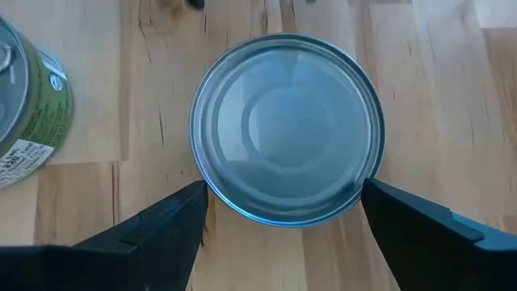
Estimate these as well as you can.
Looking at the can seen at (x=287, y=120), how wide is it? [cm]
The can seen at (x=287, y=120): about 8.5 centimetres.
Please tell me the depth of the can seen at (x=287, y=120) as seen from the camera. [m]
I'd estimate 0.117 metres.
